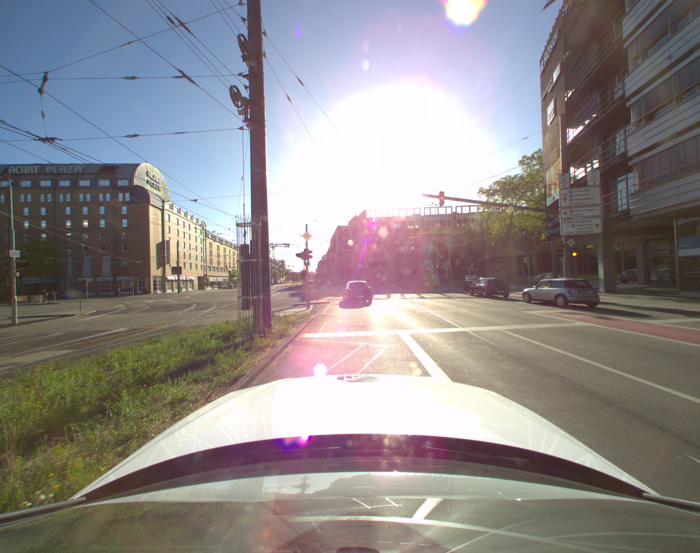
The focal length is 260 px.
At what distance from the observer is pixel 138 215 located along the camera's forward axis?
2197 inches

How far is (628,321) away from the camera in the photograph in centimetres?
831

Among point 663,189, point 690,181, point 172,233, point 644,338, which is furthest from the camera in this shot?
point 172,233

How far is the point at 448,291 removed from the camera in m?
27.4

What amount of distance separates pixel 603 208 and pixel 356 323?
728 inches

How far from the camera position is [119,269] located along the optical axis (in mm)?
55389

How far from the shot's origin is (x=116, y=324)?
11500 mm

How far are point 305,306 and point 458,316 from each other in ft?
29.7

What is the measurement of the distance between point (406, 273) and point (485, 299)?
149ft

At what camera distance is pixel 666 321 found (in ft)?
27.0

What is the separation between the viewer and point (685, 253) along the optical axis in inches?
551

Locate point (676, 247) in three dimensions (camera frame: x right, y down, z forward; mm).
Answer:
(17727, -1484, 14441)

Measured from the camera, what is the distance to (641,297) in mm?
14487

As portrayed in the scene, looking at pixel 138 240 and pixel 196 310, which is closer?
pixel 196 310

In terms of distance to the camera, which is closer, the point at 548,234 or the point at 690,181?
the point at 690,181

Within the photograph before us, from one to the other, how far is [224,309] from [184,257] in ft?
221

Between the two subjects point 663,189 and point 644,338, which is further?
point 663,189

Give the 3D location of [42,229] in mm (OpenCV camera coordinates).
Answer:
(-65394, -9461, 54782)

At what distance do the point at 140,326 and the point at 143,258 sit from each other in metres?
57.5

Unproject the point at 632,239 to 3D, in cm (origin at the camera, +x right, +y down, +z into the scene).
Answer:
(2179, -277, 2060)

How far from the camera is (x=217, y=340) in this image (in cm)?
632

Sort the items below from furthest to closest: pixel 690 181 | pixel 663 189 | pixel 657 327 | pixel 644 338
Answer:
pixel 663 189 > pixel 690 181 > pixel 657 327 > pixel 644 338

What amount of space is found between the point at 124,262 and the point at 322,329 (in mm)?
73450
